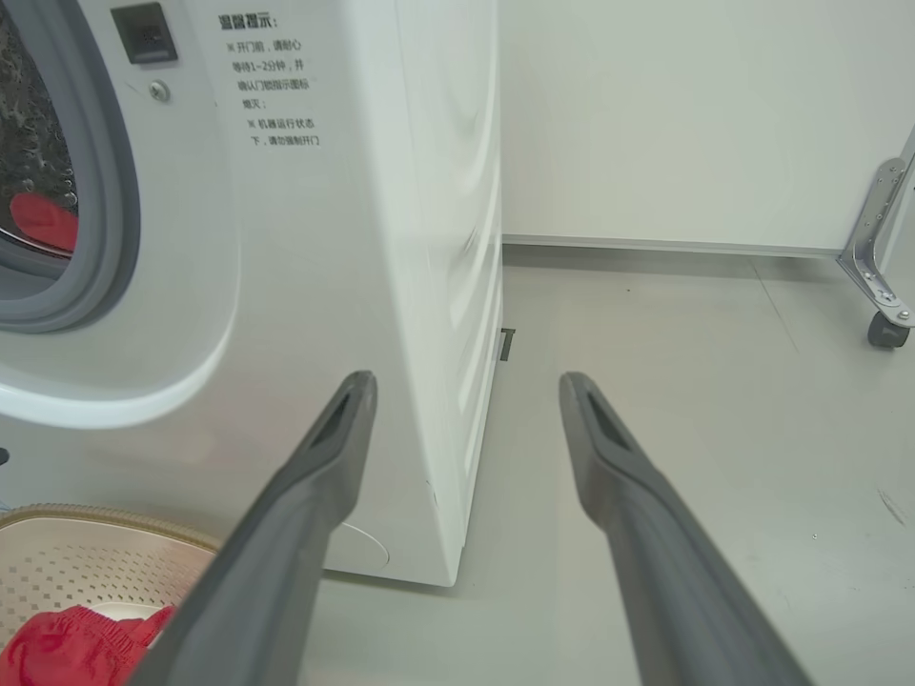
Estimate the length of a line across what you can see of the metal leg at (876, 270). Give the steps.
Real size ≈ 22.7 cm
Opposite edges: (870, 191), (883, 346)
Apparent size = sqrt((883 - 870)^2 + (346 - 191)^2) = 156 px
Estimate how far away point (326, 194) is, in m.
0.195
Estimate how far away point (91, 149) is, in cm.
21.1
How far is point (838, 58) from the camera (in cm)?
55.4
